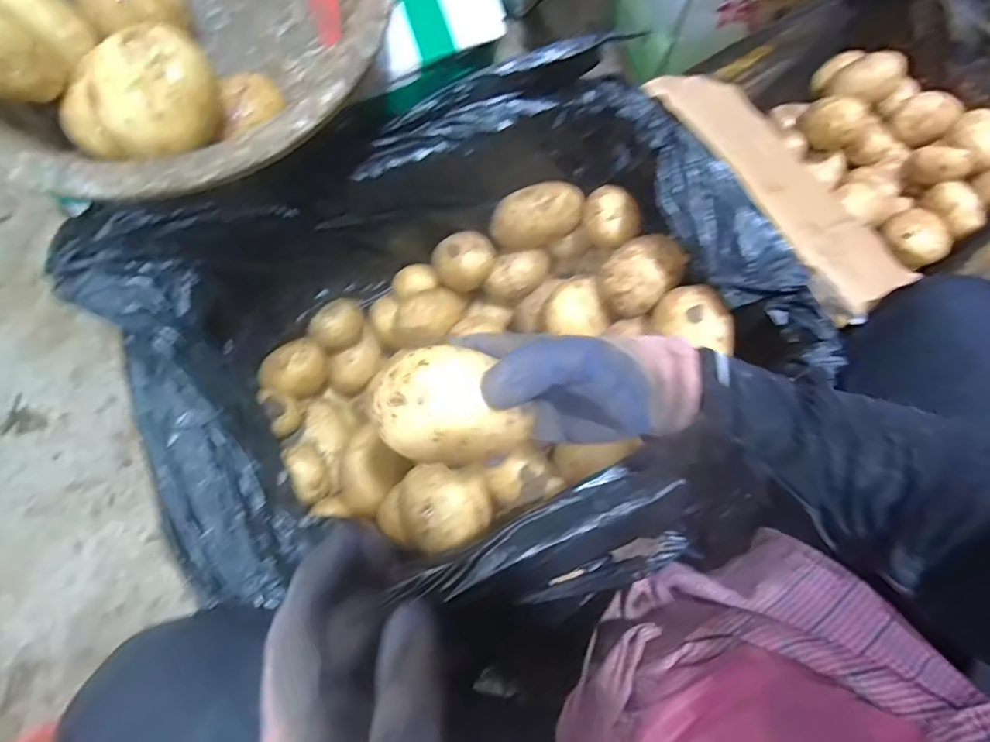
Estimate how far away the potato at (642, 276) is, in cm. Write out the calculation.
Endpoints: (606, 305), (675, 240)
Physical size ≈ 9.5 cm
Size in the image = √((675 - 606)² + (305 - 240)²) = 95 px
Focal length ≈ 520 px
Distance = focal length × physical size / size in the image = 520 × 9.5 / 95 = 52.0 cm
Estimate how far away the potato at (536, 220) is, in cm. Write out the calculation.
Endpoints: (489, 232), (584, 200)
Physical size ≈ 10.6 cm
Size in the image = √((584 - 489)² + (232 - 200)²) = 100 px
Distance = focal length × physical size / size in the image = 520 × 10.6 / 100 = 55.1 cm
